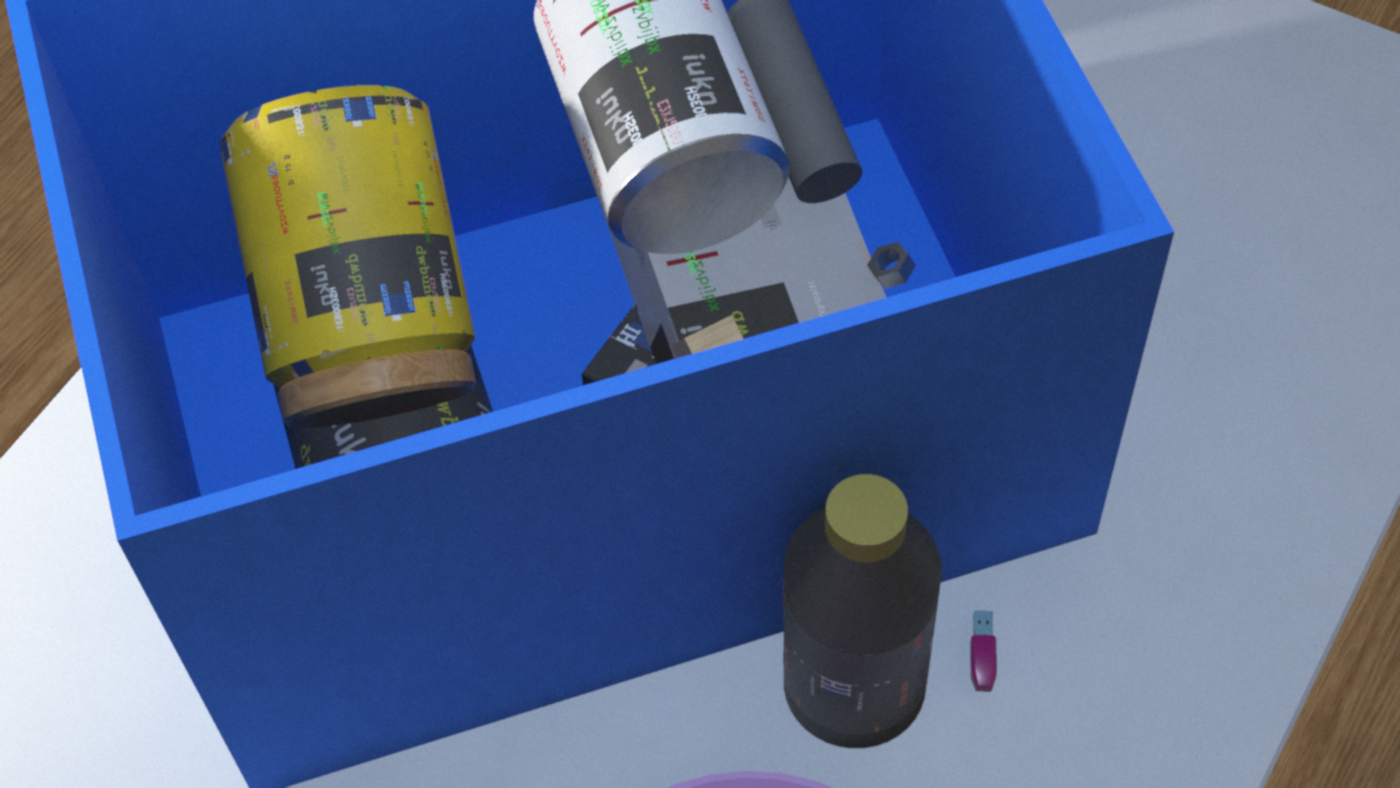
Please report the distance between the lens and the jar near x=349, y=255. Use mm. Tell me briefly. -> Depth: 809 mm.
What's the range from the camera to the cylinder near x=796, y=100 (mm)? Tell me briefly. -> 884 mm.
Give me the range from the camera to the plug near x=983, y=652. Use mm. Tell me briefly. -> 906 mm.
Estimate depth: the nut near x=887, y=257. Use mm. Tell me briefly. -> Around 887 mm.
How far is point x=361, y=154 from me, looking through this camera (mm)? Tell me briefly. -> 816 mm from the camera.
